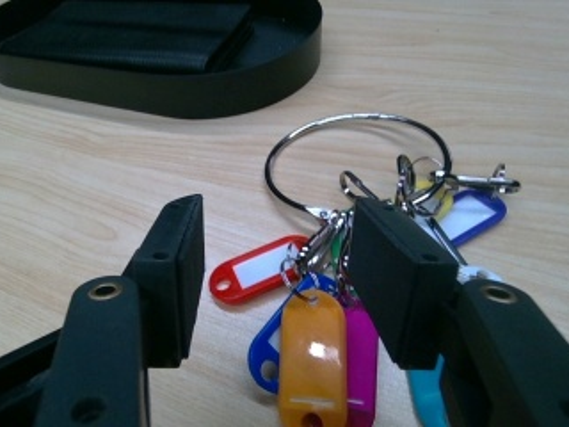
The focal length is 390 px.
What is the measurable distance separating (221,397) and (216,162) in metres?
0.12

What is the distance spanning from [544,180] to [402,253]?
0.512 ft

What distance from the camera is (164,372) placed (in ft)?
0.45

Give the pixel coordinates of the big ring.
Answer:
(354,161)

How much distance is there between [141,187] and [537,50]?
27.8 centimetres

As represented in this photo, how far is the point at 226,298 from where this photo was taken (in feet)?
0.50

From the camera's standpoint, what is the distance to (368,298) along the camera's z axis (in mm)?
95

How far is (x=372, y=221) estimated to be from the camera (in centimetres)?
9.4

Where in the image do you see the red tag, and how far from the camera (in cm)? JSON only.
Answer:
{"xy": [253, 271], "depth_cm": 15.9}

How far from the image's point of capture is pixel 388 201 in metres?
0.17

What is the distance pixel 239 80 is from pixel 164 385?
16.7cm

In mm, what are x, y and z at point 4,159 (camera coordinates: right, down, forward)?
(-174, -34, 223)

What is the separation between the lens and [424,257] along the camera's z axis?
3.03 inches

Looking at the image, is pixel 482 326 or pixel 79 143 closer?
pixel 482 326

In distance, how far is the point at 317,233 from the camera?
156 millimetres

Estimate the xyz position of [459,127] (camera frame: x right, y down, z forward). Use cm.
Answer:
(9.7, -4.8, 22.6)

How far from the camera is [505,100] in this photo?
0.792 ft

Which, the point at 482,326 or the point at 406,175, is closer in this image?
the point at 482,326

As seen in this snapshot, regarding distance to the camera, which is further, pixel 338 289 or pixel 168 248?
pixel 338 289

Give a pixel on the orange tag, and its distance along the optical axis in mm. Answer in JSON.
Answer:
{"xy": [313, 351], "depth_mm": 127}
